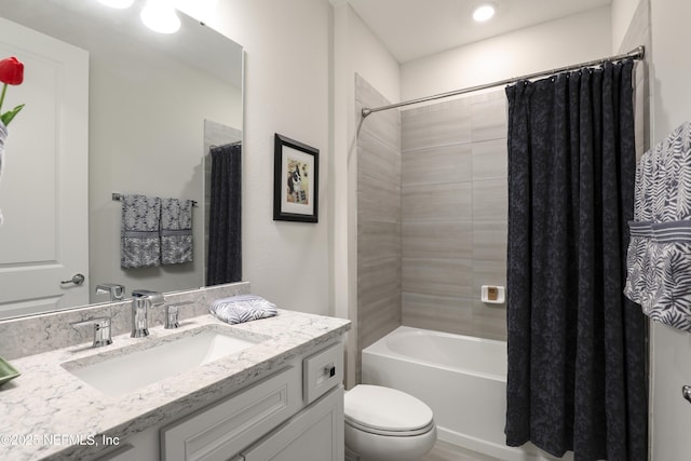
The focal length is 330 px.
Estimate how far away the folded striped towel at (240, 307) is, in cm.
127.5
